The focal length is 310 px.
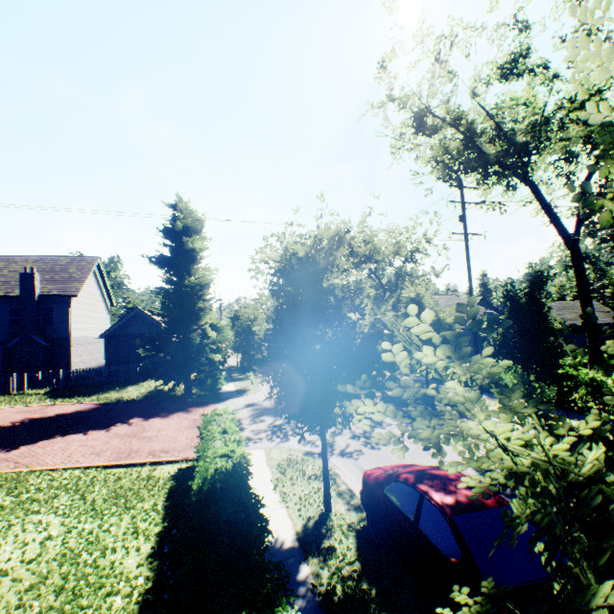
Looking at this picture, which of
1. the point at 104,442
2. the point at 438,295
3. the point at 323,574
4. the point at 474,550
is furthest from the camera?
the point at 438,295

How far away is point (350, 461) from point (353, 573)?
4.93 meters

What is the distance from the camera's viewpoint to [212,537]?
4.62 m

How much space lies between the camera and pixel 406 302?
68.5 feet

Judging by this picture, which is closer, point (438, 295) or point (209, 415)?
point (209, 415)

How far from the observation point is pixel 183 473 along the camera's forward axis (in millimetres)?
10125

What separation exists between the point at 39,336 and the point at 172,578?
83.8 feet

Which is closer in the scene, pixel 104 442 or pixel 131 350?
pixel 104 442

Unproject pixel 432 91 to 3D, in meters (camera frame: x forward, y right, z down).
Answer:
(18.89, 7.70, -13.25)

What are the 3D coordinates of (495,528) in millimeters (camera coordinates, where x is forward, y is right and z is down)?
(4781, 2936, 3444)

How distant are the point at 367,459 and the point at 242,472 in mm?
5818

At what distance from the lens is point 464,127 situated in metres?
18.9

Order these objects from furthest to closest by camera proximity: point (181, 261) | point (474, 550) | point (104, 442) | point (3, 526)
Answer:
point (181, 261) → point (104, 442) → point (3, 526) → point (474, 550)

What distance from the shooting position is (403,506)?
5.79 m

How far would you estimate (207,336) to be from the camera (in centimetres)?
2178

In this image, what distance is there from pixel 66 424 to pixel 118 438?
12.2ft

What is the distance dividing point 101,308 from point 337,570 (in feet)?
113

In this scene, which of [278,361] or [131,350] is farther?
[131,350]

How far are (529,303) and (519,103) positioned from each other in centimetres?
1049

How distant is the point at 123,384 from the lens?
22953mm

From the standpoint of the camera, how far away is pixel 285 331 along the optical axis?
7.48 metres

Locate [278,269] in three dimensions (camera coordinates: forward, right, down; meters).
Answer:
(7.59, -0.70, -0.94)

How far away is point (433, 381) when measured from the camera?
903 inches
